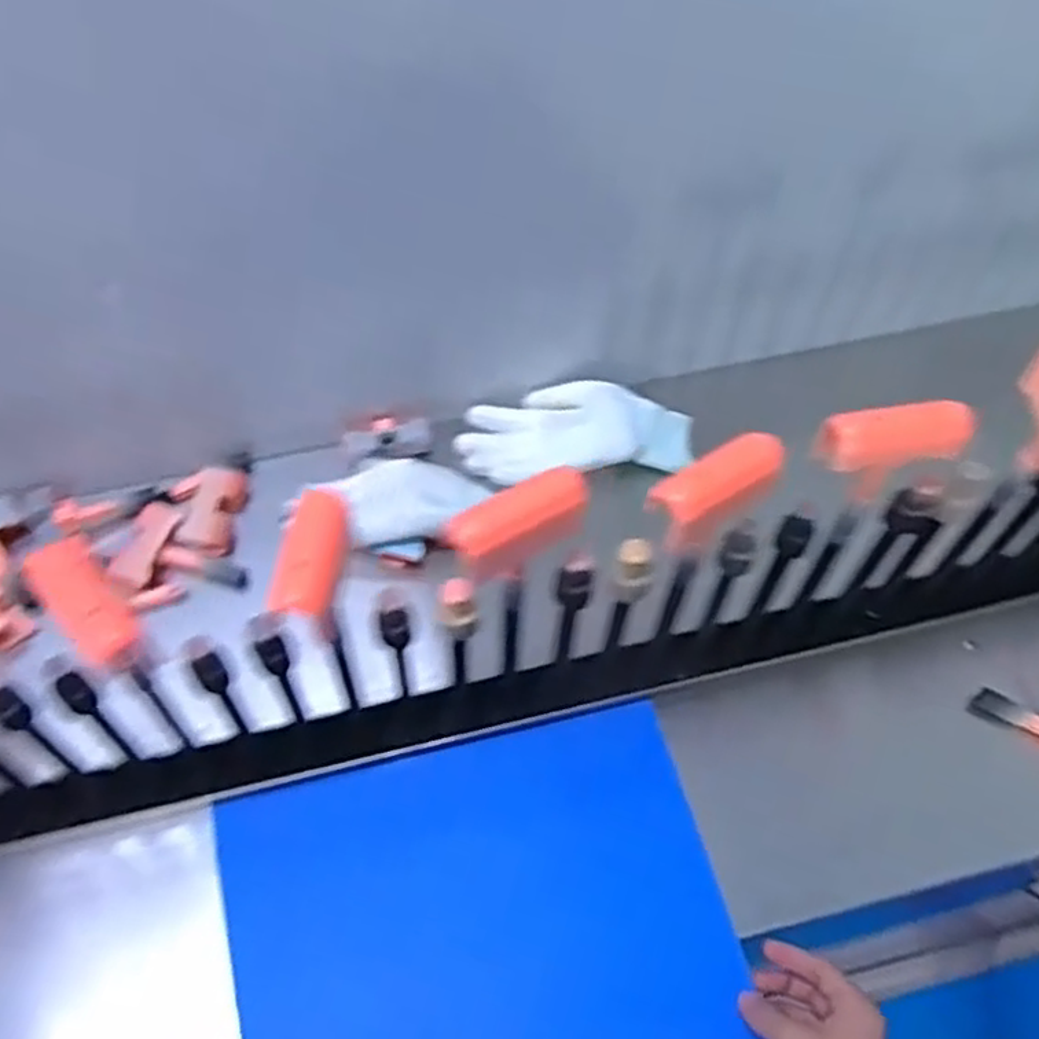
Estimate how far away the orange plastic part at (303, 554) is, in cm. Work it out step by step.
Opposite edges: (329, 487), (297, 617)
Physical size: about 7.0 cm
Size in pixels = sqrt((329 - 297)^2 + (617 - 487)^2) = 134 px
Focal length: about 930 px
Distance from the camera = focal length * physical size / size in pixels = 930 * 7.0 / 134 = 48.6 cm
